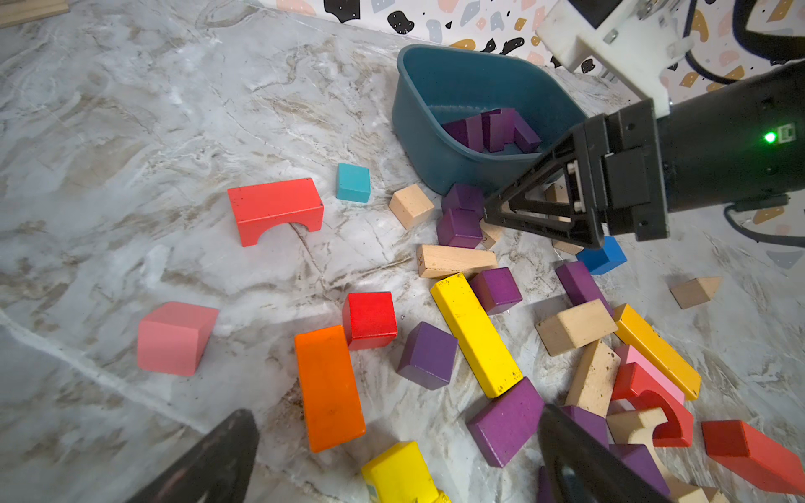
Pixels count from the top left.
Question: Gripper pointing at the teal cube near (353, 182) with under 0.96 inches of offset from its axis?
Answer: no

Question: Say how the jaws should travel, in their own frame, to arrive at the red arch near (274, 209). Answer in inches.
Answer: Move 3.4 inches left, 1.1 inches up and 4.9 inches forward.

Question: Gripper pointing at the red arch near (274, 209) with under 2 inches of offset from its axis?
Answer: no

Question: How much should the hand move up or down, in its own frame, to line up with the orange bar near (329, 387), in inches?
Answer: Shift 1.7 inches down.

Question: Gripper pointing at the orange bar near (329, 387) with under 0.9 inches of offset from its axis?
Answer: no

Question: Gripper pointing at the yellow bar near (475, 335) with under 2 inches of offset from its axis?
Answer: no

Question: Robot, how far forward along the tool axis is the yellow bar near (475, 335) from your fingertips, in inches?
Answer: Still 4.1 inches.

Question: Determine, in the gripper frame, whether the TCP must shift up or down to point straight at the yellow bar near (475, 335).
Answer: Move down.

